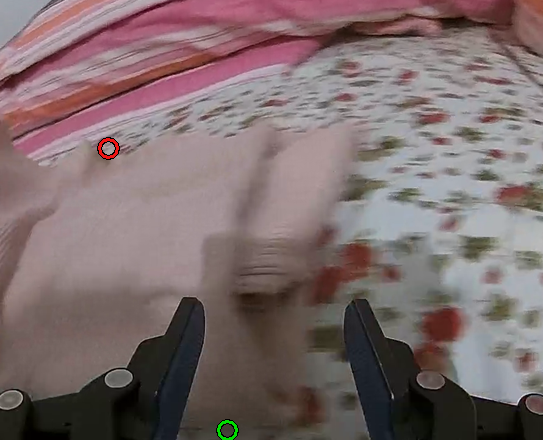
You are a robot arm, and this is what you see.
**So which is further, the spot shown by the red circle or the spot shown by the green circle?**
spot shown by the red circle

